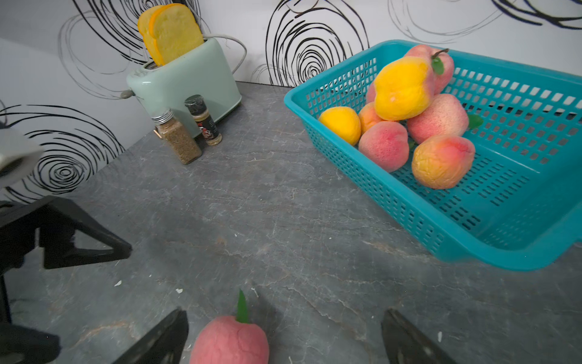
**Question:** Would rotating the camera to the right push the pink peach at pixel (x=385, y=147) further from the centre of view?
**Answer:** No

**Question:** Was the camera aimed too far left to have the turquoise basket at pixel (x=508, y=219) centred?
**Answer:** Yes

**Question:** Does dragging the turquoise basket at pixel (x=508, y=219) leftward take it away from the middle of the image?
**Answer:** No

